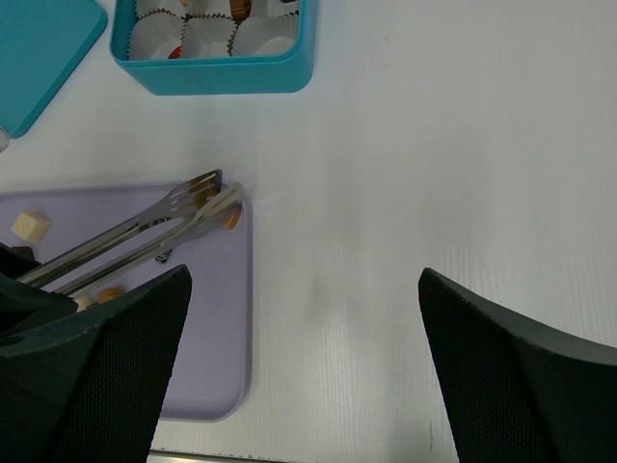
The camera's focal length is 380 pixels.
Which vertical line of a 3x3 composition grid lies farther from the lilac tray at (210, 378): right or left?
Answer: Right
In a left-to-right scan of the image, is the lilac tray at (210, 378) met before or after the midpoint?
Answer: Before
